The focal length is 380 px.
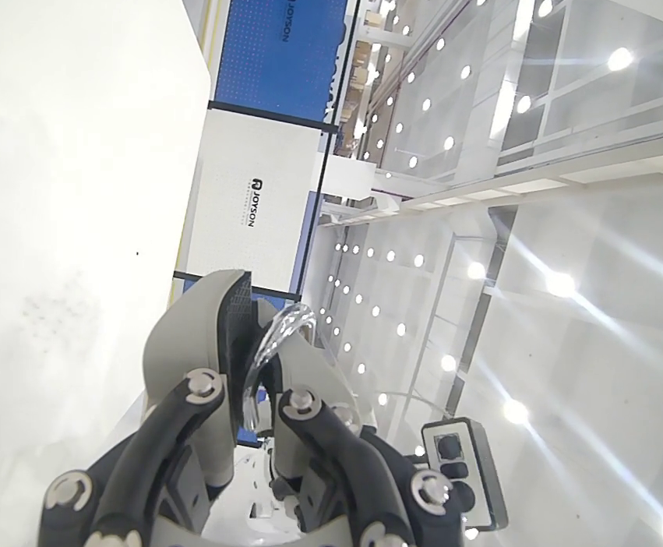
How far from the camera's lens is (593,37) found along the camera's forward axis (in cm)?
576.6

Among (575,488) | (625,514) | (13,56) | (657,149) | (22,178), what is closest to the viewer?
(13,56)

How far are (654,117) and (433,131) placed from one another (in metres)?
4.117

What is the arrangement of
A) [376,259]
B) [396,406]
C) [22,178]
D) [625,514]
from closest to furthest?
[22,178] → [625,514] → [396,406] → [376,259]

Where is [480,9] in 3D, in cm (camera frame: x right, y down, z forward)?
(261.6, -466.8, 731.6)

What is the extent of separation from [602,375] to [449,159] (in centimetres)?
481.0

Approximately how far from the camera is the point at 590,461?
668.3 cm

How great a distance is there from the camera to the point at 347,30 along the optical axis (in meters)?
2.981

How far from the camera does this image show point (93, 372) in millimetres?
372

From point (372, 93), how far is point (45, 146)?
10.501 metres

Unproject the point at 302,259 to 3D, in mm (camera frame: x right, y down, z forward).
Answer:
(-245, -122, 3207)

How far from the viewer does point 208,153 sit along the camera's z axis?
2.962 m

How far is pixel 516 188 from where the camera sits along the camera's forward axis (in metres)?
7.422

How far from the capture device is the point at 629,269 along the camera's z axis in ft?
21.120

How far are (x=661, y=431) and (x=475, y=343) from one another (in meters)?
3.294

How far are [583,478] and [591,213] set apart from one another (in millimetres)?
4533

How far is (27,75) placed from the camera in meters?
0.202

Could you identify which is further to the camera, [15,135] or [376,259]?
[376,259]

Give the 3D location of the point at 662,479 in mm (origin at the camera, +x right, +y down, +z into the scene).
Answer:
(5020, 3090, 5860)

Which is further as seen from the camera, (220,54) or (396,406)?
(396,406)

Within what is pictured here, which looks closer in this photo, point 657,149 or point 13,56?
point 13,56

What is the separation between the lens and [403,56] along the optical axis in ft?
31.561

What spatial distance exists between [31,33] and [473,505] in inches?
15.30
